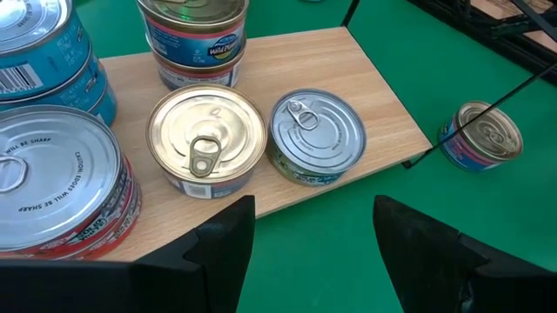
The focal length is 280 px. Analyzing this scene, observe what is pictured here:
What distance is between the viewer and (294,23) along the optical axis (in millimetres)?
421

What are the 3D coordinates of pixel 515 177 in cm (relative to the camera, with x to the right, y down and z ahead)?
(31.7, 2.5, 37.6)

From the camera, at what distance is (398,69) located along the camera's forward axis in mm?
427

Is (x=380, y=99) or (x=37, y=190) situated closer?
(x=37, y=190)

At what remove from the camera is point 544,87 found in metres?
0.493

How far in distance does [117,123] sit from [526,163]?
0.511 metres

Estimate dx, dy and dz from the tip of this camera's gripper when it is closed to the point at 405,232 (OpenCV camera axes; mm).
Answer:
(26, 3, -27)

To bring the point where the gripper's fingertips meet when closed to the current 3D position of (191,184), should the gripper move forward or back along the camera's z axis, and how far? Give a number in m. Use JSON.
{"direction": "forward", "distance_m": 0.086}

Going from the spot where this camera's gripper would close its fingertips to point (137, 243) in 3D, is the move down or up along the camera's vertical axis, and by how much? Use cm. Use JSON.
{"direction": "down", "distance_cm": 4.1}

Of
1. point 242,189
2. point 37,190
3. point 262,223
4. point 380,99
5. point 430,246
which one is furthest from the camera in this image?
point 380,99

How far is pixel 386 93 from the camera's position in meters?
0.330

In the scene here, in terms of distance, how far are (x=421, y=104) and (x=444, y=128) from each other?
0.054m

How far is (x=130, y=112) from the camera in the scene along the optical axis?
0.245 metres

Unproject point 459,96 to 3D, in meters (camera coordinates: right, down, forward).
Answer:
(0.274, -0.096, 0.430)

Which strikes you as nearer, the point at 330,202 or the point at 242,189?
the point at 242,189

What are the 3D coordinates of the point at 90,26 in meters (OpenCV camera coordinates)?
(-0.228, -0.158, 0.333)

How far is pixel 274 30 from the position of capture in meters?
0.404

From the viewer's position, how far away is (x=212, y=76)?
24.0 centimetres

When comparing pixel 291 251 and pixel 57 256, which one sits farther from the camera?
pixel 291 251

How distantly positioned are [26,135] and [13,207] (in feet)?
0.142

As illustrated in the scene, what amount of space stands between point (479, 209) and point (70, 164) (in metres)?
0.407

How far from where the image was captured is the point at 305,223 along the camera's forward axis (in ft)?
0.933

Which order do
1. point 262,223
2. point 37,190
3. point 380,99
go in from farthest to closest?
point 380,99 → point 262,223 → point 37,190

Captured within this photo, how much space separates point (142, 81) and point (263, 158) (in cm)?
13.5

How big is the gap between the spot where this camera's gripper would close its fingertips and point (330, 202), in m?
0.198

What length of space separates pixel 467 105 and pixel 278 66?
9.65 inches

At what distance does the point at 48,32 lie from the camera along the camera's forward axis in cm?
15.2
